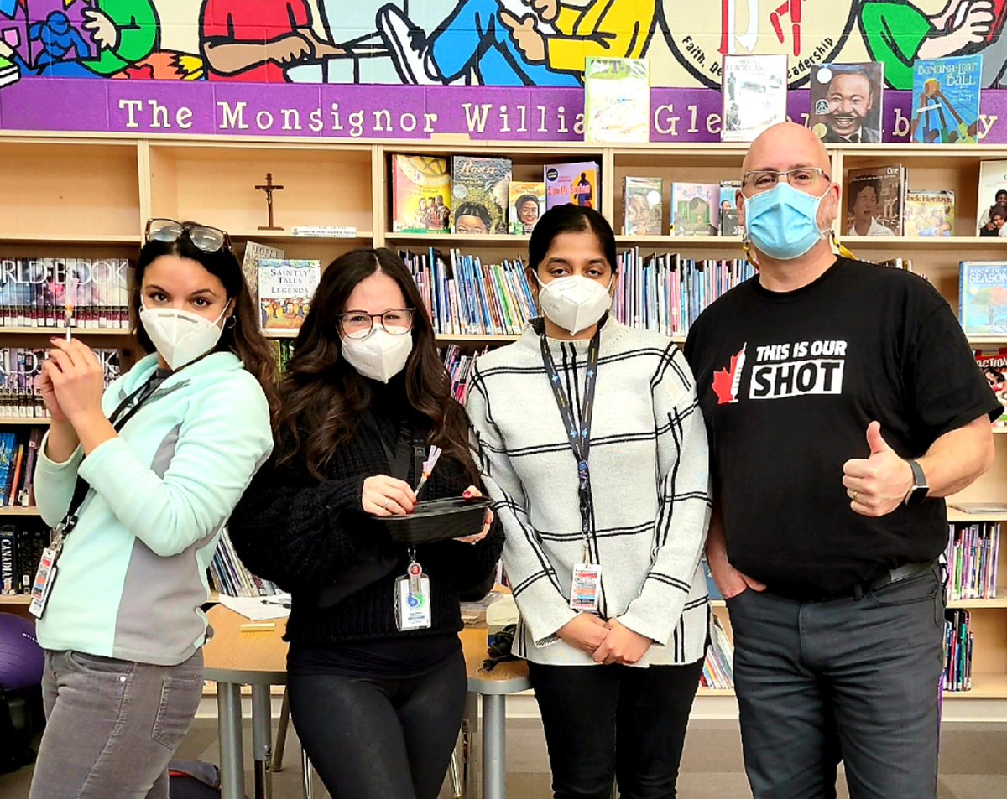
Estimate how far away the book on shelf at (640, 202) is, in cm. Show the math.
Opposite edges: (642, 177), (642, 236)
Actual size ~ 24.6 cm
Apparent size = 236 - 177 = 59 px
Focal length ~ 820 px
Distance from the camera = focal length * actual size / apparent size = 820 * 24.6 / 59 = 341.9 cm
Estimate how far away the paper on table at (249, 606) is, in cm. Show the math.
Opposite edges: (219, 604), (290, 603)
Actual size ~ 20.4 cm
Apparent size = sqrt((290 - 219)**2 + (604 - 603)**2) = 71 px
Distance from the camera = focal length * actual size / apparent size = 820 * 20.4 / 71 = 235.6 cm
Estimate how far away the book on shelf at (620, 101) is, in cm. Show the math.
Opposite edges: (615, 58), (615, 144)
Actual size ~ 35.3 cm
Apparent size = 144 - 58 = 86 px
Distance from the camera = focal length * actual size / apparent size = 820 * 35.3 / 86 = 336.6 cm
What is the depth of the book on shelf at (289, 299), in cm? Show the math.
Opposite edges: (289, 259), (289, 330)
Actual size ~ 29.0 cm
Apparent size = 330 - 259 = 71 px
Distance from the camera = focal length * actual size / apparent size = 820 * 29.0 / 71 = 334.9 cm
